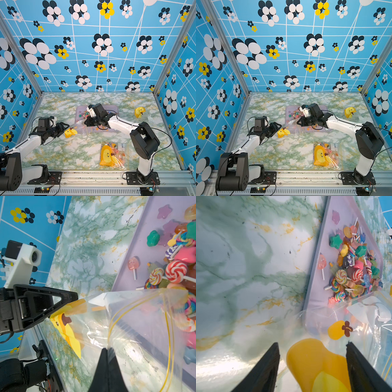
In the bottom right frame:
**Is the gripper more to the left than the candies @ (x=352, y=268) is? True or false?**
true

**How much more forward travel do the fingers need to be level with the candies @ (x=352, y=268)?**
16.2 cm

